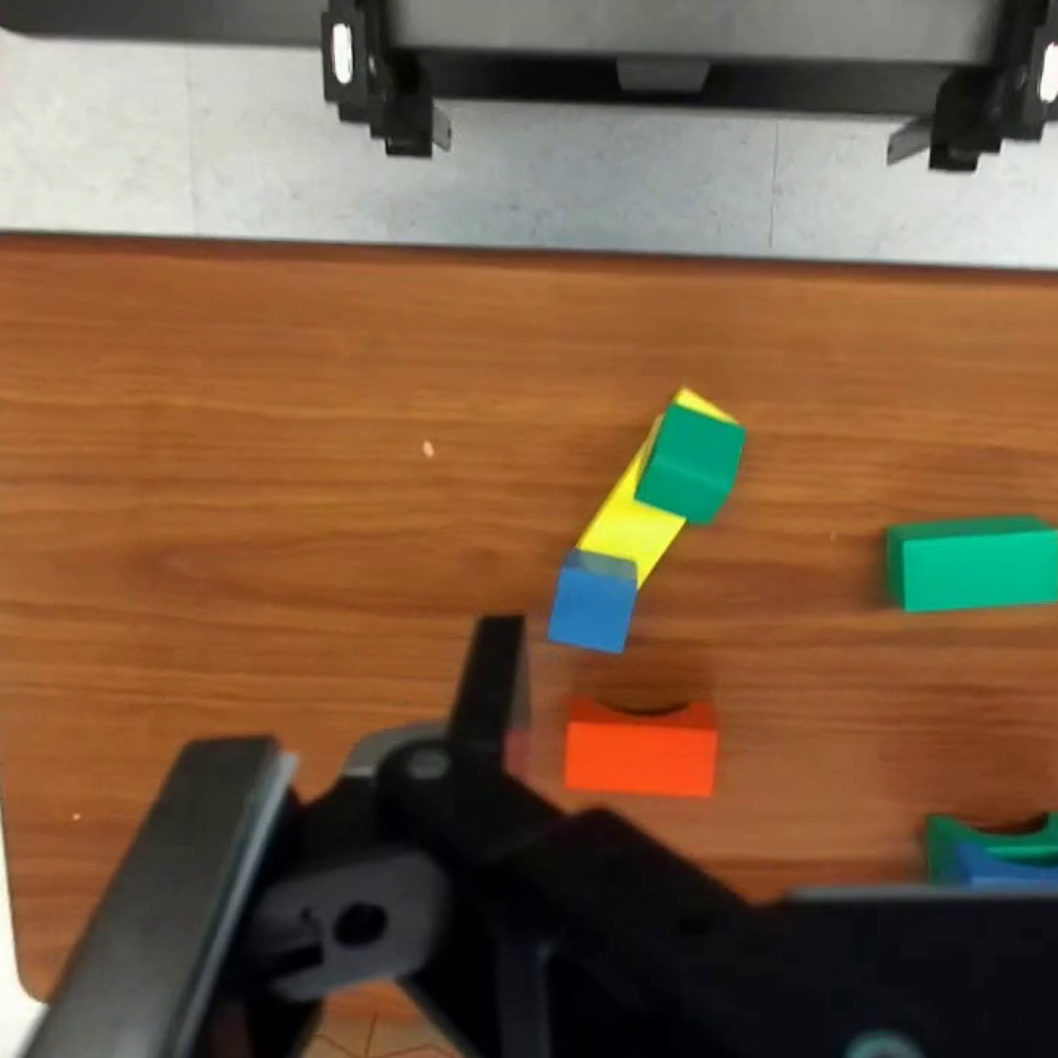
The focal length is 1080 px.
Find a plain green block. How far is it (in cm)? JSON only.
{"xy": [972, 563], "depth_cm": 40.9}
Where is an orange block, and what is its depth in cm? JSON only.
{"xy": [632, 754], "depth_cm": 42.4}
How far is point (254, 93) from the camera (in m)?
1.170
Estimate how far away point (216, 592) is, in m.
0.448
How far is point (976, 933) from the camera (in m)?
0.092
